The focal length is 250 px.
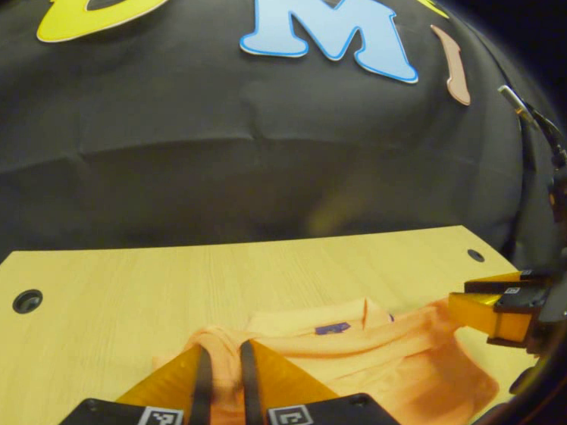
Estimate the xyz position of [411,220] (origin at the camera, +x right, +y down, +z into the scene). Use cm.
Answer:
(36.5, 1.7, 61.5)

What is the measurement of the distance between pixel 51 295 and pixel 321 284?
0.394 m

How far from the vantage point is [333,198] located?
19.59 inches

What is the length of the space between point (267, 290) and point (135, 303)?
0.573 ft

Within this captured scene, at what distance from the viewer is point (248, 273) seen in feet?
1.100

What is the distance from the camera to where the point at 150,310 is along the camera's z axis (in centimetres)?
23.3

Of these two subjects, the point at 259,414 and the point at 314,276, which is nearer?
the point at 259,414

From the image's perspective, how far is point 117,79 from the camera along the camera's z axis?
284mm

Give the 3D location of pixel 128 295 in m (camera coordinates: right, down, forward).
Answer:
(-0.194, 0.121, 0.246)

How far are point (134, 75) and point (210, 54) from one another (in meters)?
0.135

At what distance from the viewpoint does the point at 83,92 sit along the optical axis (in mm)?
265

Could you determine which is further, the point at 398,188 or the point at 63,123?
the point at 398,188

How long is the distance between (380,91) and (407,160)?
198 millimetres

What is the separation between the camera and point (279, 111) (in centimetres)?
39.8

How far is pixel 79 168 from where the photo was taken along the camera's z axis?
12.44 inches

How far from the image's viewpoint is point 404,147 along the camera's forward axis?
52.0 cm

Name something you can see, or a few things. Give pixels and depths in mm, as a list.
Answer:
- wooden table (104, 304): 219 mm
- purple label (331, 329): 243 mm
- orange polo shirt (384, 365): 187 mm

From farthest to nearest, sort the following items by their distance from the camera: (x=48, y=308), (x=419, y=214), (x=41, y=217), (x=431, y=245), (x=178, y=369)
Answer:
(x=419, y=214) > (x=431, y=245) > (x=41, y=217) > (x=48, y=308) > (x=178, y=369)
